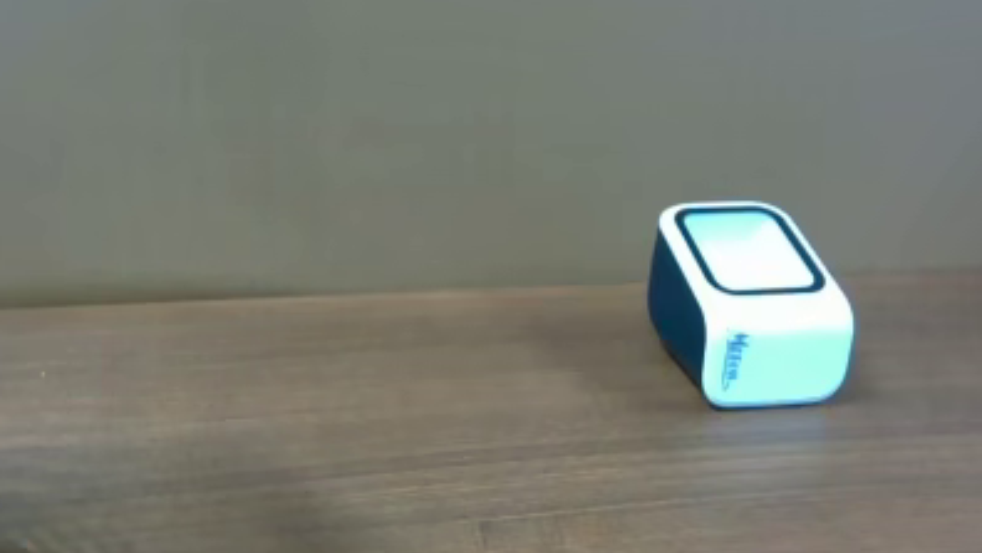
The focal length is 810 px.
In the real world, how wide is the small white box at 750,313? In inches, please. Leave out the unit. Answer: 4.7
